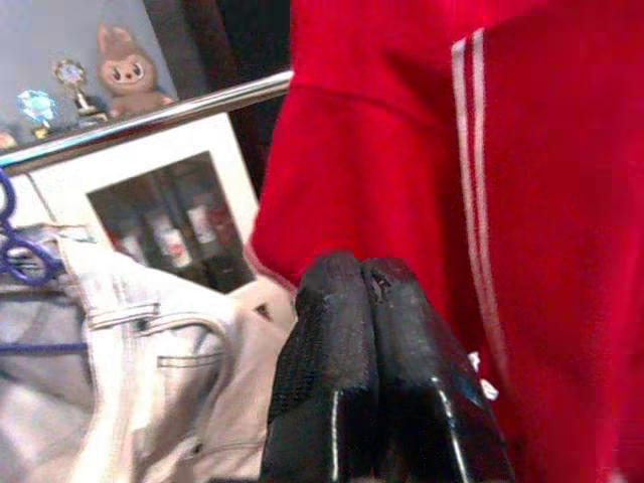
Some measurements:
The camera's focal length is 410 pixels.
Measure how far the spot at pixel (42, 130) and the spot at pixel (222, 50) are from each other.
A) 26.0cm
B) 40.6cm
C) 99.2cm
D) 63.5cm
B
Depth check: is the spot at pixel (220, 352) in front of the spot at pixel (42, 130) from the camera's point of view?
A) Yes
B) No
A
From this vantage point, how far off is the spot at pixel (123, 66)?
A) 178.9cm
B) 88.5cm
C) 43.8cm
B
Which is nearer to us in this shot, the spot at pixel (274, 407) or the spot at pixel (222, 50)?
A) the spot at pixel (222, 50)
B) the spot at pixel (274, 407)
B
How far do you reckon the spot at pixel (220, 352) is from the spot at pixel (123, 66)?
A) 86.4cm
B) 41.3cm
A
